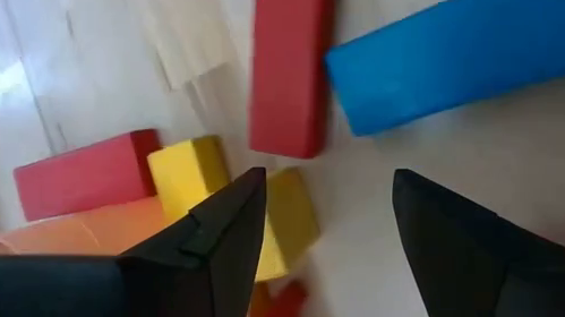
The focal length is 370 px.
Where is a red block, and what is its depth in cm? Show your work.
Position in the image: (290, 40)
Edge pixels: (254, 38), (332, 42)
Size in the image = √((332 - 254)² + (42 - 38)²) = 78 px
Actual size ≈ 2.7 cm
Depth = focal length × actual size / size in the image = 370 × 2.7 / 78 = 12.8 cm
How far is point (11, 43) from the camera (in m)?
0.21
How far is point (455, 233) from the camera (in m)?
0.07
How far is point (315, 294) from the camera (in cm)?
14.2
